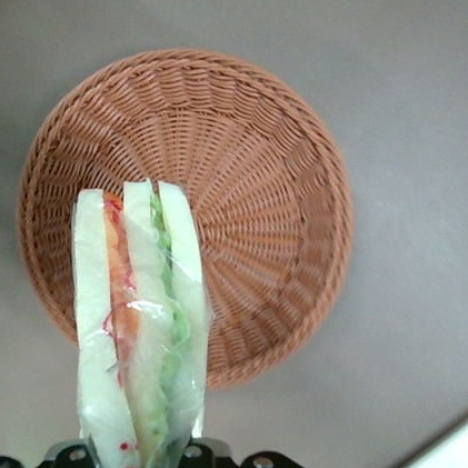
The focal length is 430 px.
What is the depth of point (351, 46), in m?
0.373
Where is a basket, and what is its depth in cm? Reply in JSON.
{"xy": [202, 121], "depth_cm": 38.8}
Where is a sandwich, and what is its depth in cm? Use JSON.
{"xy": [140, 297], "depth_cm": 16.3}
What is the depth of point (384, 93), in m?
0.379
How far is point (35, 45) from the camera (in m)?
0.403
